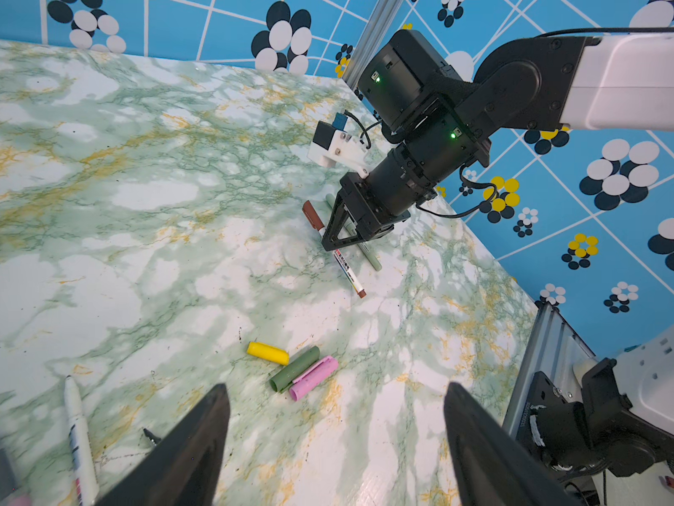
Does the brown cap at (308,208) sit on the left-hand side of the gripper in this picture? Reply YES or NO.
YES
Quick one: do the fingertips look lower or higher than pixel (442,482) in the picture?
higher
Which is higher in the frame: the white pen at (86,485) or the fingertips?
the fingertips
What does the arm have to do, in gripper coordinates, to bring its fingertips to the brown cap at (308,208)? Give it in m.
left: 0.032m / down: 0.052m / forward: 0.291m
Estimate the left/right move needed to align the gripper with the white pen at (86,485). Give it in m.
left: 0.155m
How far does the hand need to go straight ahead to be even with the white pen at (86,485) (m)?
about 0.034m
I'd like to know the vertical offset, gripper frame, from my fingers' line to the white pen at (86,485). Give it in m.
down: 0.124m
